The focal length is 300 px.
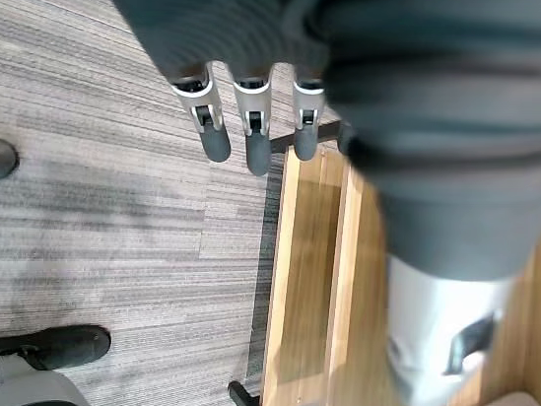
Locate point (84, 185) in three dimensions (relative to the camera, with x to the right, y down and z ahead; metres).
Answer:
(-0.295, -0.028, 0.482)

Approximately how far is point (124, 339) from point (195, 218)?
0.242m

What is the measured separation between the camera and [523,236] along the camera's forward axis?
0.049 metres

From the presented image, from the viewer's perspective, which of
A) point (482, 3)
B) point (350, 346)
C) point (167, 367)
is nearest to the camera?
point (482, 3)

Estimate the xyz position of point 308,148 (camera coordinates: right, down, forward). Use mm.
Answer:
(23, -32, 170)

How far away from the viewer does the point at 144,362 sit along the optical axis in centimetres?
54.1

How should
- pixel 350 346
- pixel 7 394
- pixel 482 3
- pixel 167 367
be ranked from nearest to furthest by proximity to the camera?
1. pixel 482 3
2. pixel 7 394
3. pixel 350 346
4. pixel 167 367

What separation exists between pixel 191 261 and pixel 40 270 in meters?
0.228

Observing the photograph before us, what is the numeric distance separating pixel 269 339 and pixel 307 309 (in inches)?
3.70

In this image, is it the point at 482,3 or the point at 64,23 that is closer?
the point at 482,3

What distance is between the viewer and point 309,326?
591 mm

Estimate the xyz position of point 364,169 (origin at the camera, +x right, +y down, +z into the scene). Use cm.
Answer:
(2.0, -0.7, 6.2)

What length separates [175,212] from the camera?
556 mm

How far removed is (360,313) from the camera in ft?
1.374

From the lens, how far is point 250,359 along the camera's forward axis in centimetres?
65.9

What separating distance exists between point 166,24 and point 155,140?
50.4 cm

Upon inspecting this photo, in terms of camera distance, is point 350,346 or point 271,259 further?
point 271,259

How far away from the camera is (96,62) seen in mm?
484

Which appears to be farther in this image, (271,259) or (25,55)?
(271,259)

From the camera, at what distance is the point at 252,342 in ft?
2.167

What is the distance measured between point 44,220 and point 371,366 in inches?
20.94

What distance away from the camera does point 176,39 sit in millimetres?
73

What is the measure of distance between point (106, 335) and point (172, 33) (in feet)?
1.839
